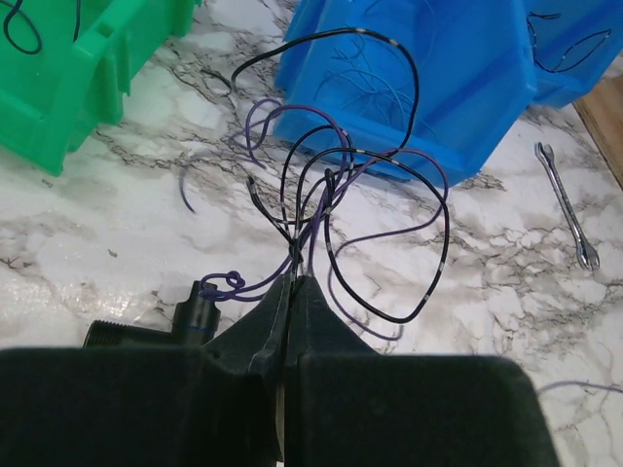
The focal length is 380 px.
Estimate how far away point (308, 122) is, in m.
0.241
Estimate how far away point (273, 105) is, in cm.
29.4
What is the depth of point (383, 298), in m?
0.288
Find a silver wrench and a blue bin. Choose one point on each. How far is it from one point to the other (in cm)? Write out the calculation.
Silver wrench: at (587, 253), depth ≈ 40.8 cm
Blue bin: at (566, 82), depth ≈ 38.3 cm
Offset across the image ≈ 18.0 cm
Depth offset = 40.8 − 38.3 = 2.5 cm
Straight-line distance = √(offset across the image² + depth offset²) = √(18.0² + 2.5²) = 18.2 cm
